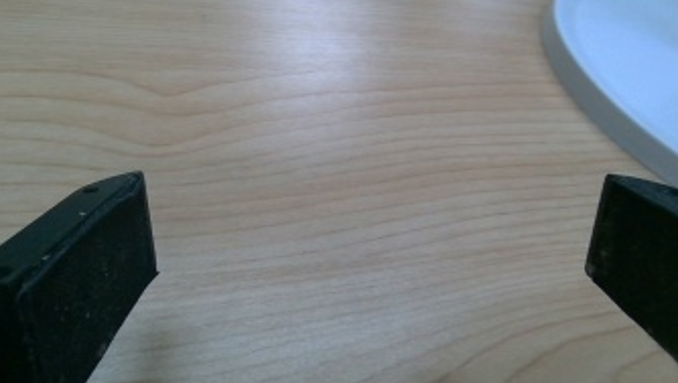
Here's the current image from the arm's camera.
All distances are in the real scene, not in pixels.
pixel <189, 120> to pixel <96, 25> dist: 6.6 cm
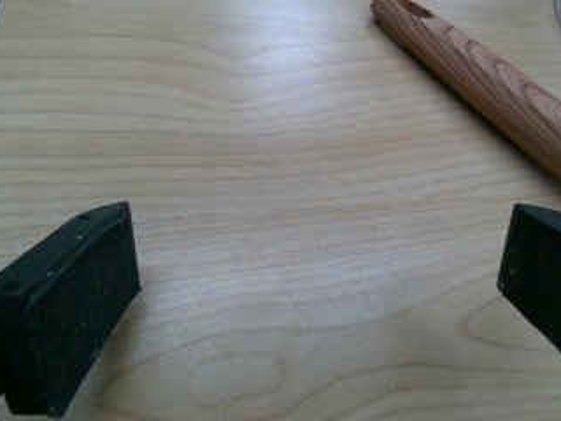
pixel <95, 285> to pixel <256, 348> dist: 4.5 cm
